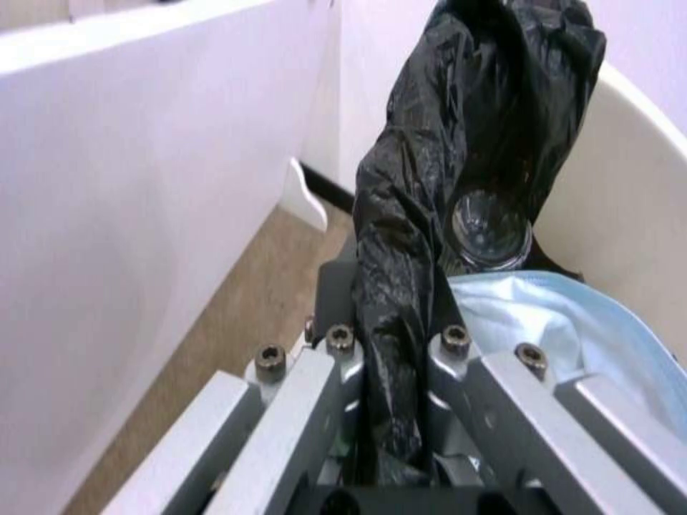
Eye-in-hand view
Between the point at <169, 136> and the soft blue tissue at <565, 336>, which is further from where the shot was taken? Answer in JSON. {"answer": "point at <169, 136>"}
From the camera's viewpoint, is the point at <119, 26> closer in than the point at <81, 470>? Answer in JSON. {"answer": true}
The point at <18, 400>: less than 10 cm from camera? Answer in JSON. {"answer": false}
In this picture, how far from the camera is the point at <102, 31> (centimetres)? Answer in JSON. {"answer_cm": 25.5}
